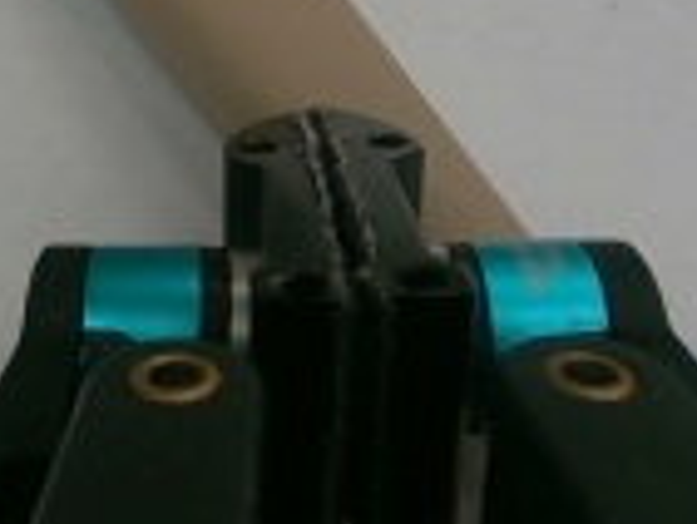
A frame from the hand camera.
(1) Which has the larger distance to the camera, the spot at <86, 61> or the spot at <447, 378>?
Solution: the spot at <86, 61>
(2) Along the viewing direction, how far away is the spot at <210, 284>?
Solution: about 81 mm
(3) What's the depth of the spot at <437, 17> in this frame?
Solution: about 139 mm
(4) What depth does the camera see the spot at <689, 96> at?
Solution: about 136 mm
